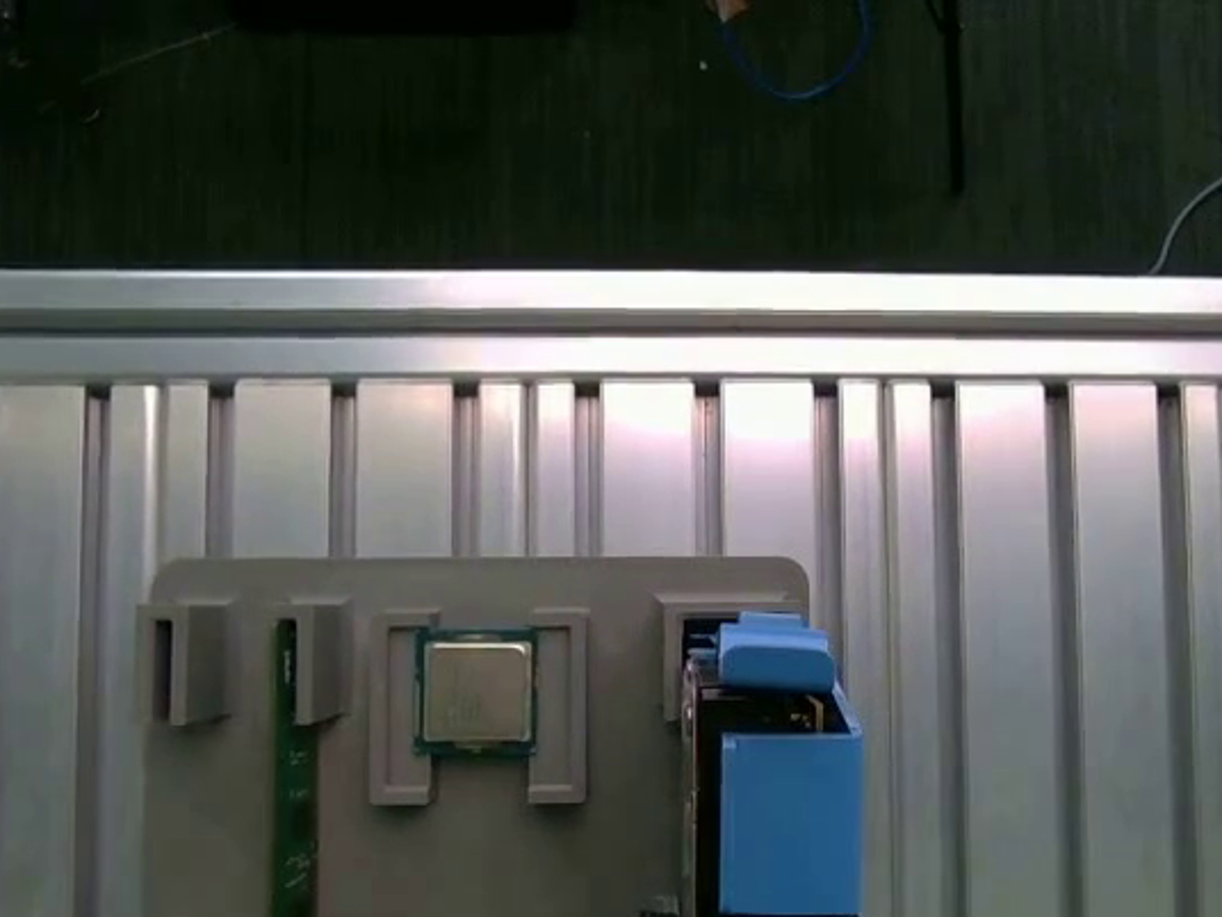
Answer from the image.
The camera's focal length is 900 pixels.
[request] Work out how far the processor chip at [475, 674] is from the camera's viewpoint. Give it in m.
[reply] around 0.272 meters
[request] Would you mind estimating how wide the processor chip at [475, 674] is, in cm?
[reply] around 3.3 centimeters
